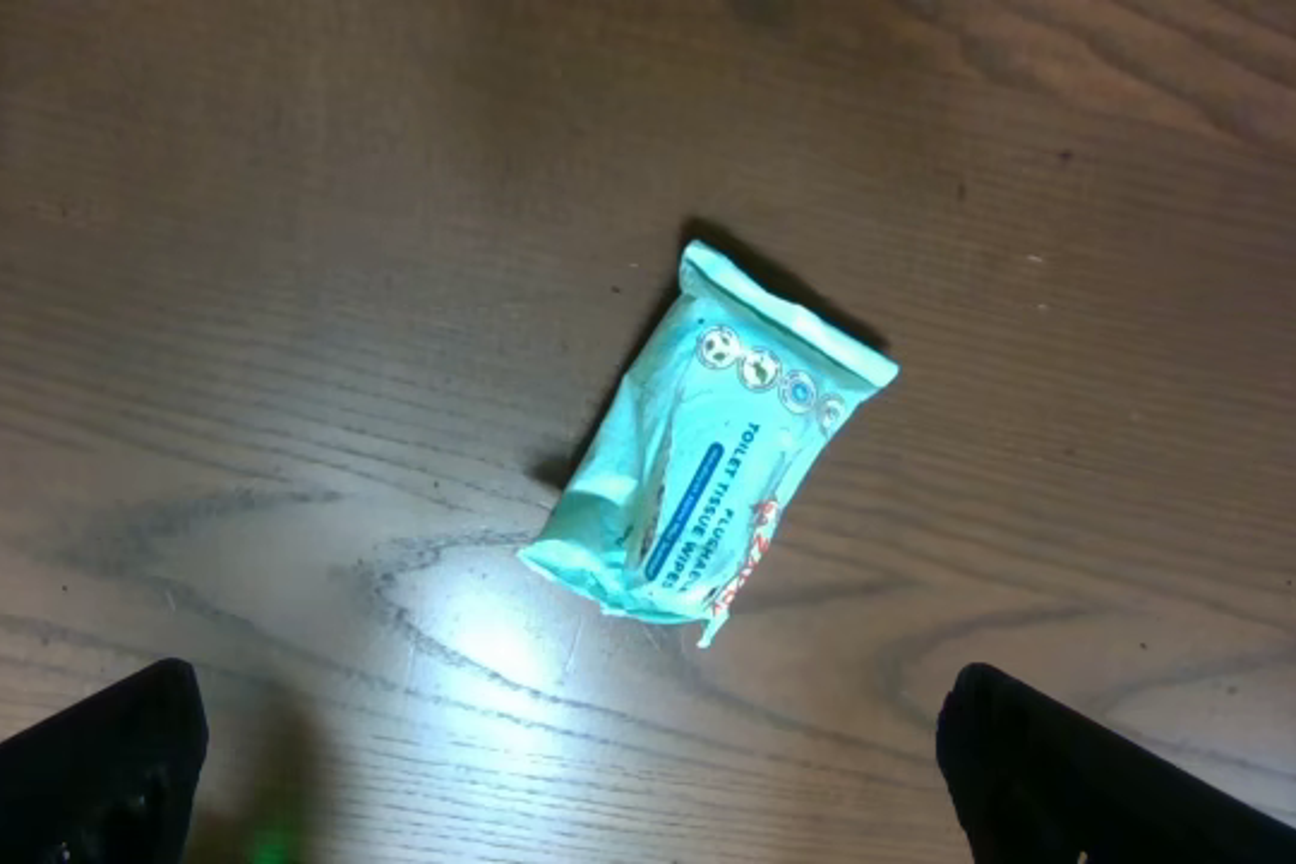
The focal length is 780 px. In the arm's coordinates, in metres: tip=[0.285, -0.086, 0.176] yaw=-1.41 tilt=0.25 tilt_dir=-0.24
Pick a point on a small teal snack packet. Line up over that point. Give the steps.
Small teal snack packet: pixel (750, 375)
Spot straight below the gripper: (516, 408)
Gap right in the image ≈ 0.073 m
Gap up in the image ≈ 0.017 m
Image right, in the arm's axes = (cos(yaw), sin(yaw)) = (cos(-1.41), sin(-1.41)) = (0.160, -0.987)
Image up, in the arm's axes = (-sin(yaw), cos(yaw)) = (0.987, 0.160)
Move = gap right * image right + gap up * image up = 0.073 * (0.160, -0.987) + 0.017 * (0.987, 0.160) = (0.028, -0.069) m
Goal = tip + move = (0.285, -0.086) + (0.028, -0.069) = (0.313, -0.155) m
Length of the move = sqrt(0.028^2 + (-0.069)^2) = 0.074 m
Lined up already (within 0.02 m)? 0.074 >= 0.02, so no
